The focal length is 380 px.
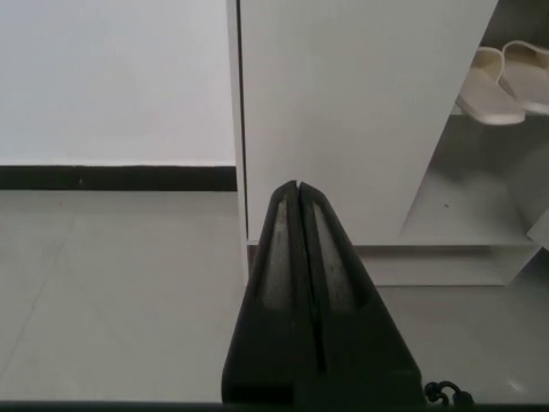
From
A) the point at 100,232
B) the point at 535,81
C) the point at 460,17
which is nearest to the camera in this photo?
the point at 460,17

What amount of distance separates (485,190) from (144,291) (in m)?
0.69

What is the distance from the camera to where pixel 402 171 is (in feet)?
1.72

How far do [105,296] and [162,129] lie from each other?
35.7 centimetres

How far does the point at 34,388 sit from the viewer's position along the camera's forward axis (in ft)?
1.98

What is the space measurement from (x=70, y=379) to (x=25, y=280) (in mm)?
243

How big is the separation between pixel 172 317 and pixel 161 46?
0.49 m

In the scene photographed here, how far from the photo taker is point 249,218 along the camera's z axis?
56.5 cm

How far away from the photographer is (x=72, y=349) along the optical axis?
0.65m

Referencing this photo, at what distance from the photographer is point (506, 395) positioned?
617 mm

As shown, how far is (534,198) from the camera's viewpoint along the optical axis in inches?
26.07

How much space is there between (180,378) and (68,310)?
0.26 meters

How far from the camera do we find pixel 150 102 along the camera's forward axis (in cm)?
74.8

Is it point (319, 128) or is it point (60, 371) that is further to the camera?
point (60, 371)

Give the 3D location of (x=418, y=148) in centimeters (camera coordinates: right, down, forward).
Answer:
(18.8, -7.6, 49.8)

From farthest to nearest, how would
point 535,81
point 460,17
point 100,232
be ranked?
point 100,232
point 535,81
point 460,17

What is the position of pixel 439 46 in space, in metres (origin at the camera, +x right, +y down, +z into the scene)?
(0.174, -0.169, 0.401)

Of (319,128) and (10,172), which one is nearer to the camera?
(319,128)

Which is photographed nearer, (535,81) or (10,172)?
(535,81)

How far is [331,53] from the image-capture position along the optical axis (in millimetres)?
397

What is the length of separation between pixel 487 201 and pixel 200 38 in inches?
23.95

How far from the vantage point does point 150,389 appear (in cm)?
60.9

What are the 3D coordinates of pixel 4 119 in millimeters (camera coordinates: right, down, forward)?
(-564, -180, 769)
